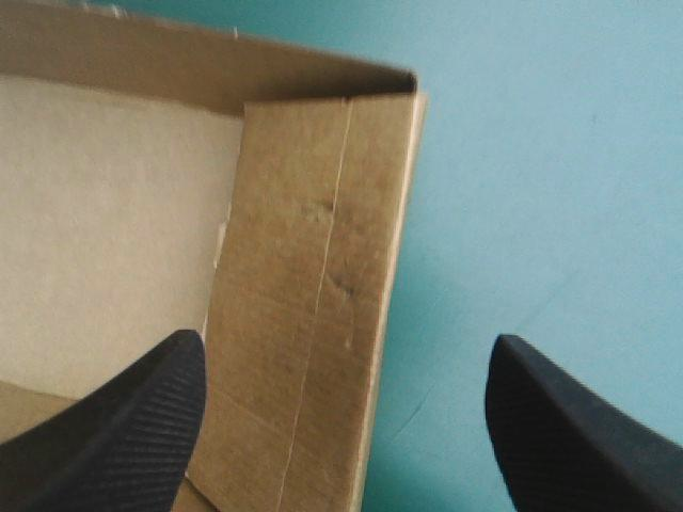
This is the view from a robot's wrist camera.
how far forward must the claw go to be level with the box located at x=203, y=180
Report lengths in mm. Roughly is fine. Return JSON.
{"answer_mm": 173}
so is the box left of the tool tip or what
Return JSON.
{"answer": true}
